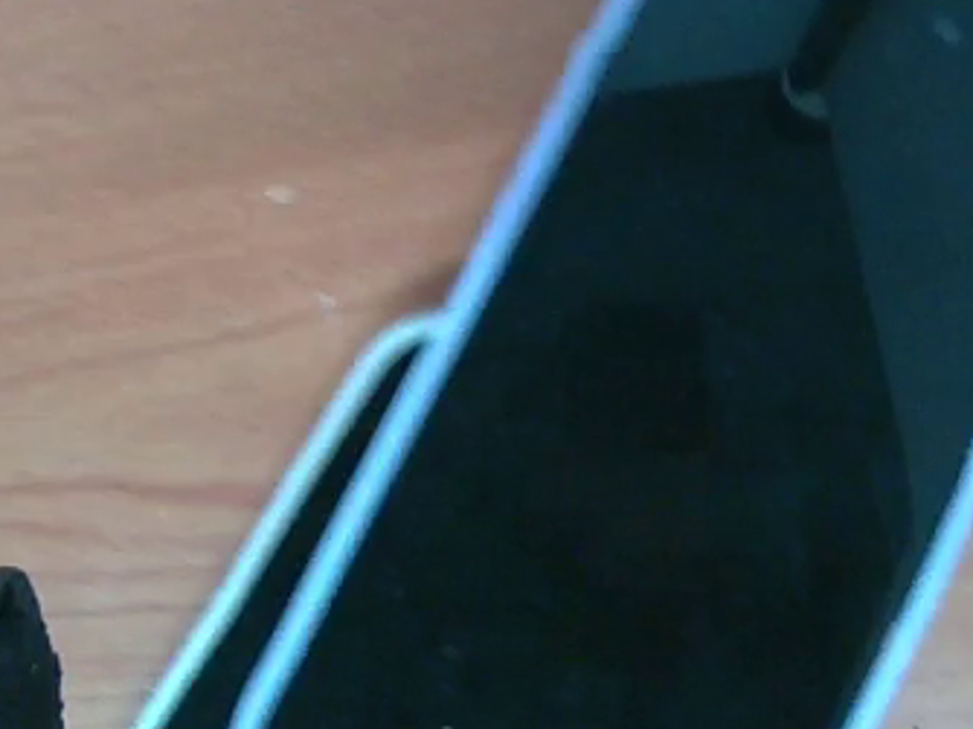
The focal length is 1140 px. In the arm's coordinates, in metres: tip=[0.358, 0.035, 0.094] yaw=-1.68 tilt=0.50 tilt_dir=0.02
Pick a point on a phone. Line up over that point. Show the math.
Phone: pixel (617, 599)
Spot straight below the gripper: (637, 481)
Offset right in the image ≈ -0.002 m
Offset up in the image ≈ -0.015 m
Image right, in the arm's axes = (cos(yaw), sin(yaw)) = (cos(-1.68), sin(-1.68)) = (-0.109, -0.994)
Image up, in the arm's axes = (-sin(yaw), cos(yaw)) = (0.994, -0.109)
Move = offset right · image right + offset up · image up = -0.002 · (-0.109, -0.994) + (-0.015) · (0.994, -0.109) = (-0.015, 0.004) m
New position = tip + move = (0.358, 0.035) + (-0.015, 0.004) = (0.343, 0.039) m
Distance to move = √((-0.015)² + 0.004²) = 0.016 m
Lined up before the move (within 0.02 m)? 0.016 < 0.02, so yes
